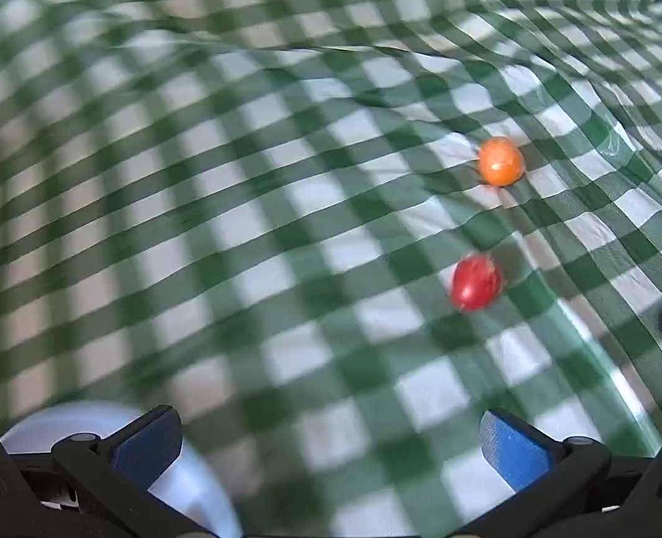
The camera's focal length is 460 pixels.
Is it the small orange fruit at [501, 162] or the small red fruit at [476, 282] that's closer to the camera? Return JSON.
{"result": "small red fruit"}
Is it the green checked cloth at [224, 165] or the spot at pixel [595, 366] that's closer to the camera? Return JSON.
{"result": "spot at pixel [595, 366]"}
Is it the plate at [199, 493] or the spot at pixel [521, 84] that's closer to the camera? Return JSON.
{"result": "plate at [199, 493]"}
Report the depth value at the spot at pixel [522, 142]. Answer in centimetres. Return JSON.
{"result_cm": 36.6}
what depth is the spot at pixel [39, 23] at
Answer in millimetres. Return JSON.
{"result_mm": 348}
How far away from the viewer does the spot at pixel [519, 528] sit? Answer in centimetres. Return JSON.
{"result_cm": 6.1}
